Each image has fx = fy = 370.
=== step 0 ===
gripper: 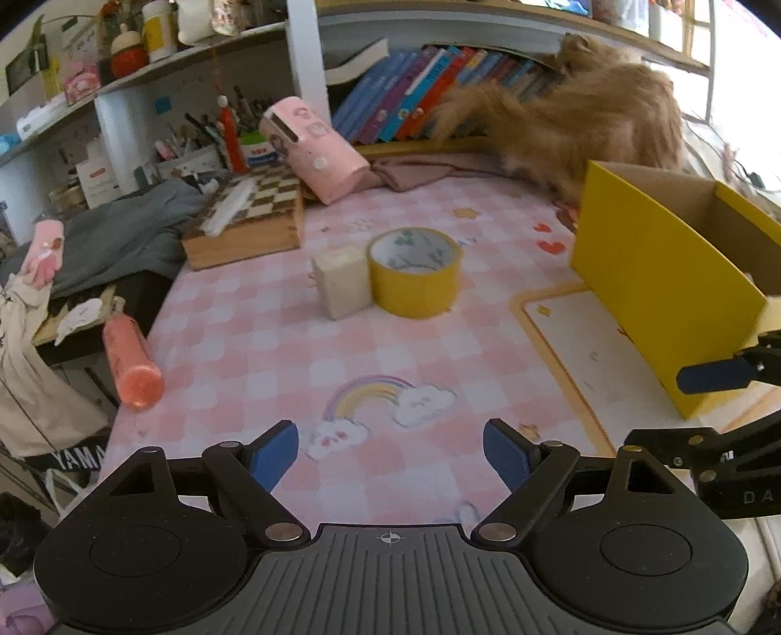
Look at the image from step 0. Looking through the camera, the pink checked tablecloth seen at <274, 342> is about 30 cm away.
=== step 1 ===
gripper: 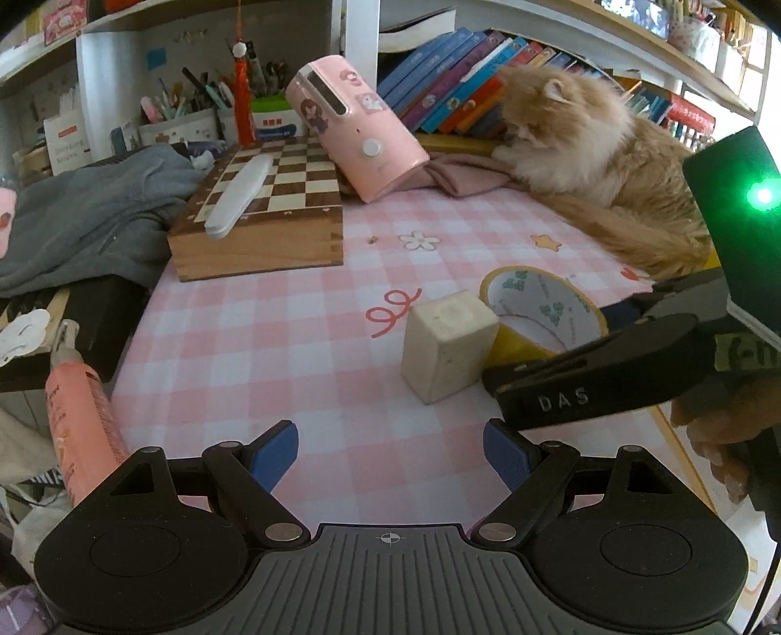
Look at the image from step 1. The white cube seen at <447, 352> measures 6 cm across.
